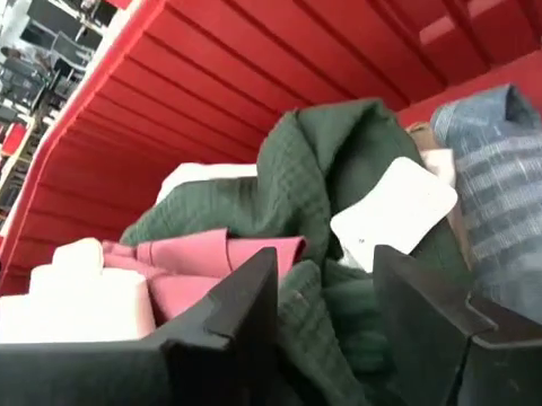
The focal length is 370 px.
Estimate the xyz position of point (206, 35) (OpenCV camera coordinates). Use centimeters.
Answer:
(-4.4, -11.5, 25.2)

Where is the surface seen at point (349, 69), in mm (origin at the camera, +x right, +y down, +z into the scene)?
(59, -100, 270)

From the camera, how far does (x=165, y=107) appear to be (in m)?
0.32

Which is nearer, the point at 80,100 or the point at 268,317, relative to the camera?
the point at 268,317

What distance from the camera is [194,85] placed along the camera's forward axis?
0.971ft

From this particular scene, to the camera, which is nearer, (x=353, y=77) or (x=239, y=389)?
(x=239, y=389)

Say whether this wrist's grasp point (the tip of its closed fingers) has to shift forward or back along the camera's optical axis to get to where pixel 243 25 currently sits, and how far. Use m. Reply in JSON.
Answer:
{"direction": "forward", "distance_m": 0.135}

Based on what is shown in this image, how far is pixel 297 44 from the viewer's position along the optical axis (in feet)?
0.83

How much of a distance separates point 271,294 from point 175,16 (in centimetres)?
21.8

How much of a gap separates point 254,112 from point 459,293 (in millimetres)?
271

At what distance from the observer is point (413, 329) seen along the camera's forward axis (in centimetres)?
7.5

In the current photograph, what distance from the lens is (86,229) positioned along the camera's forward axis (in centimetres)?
46.2

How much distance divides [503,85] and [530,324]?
0.845 ft

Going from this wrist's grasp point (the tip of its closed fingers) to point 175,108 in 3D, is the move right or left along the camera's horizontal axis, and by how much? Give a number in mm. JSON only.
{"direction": "left", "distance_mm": 99}

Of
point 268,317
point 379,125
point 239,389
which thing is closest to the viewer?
point 239,389

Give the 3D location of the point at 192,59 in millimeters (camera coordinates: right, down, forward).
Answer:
(-57, -106, 272)

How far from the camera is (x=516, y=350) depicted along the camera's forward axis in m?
0.05

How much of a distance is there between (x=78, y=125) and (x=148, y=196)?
137 mm

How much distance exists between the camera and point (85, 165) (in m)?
0.41

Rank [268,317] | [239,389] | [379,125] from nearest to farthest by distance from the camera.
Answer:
[239,389] → [268,317] → [379,125]

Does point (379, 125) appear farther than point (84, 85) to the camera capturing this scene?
No

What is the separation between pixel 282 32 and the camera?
24.6 cm

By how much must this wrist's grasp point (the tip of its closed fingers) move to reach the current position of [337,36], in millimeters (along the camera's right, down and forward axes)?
(29, -132, 137)

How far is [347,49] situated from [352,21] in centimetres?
2.1

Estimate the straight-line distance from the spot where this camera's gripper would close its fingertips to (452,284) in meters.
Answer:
0.04

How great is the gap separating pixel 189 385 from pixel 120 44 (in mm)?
290

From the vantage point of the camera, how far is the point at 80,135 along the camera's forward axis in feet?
1.21
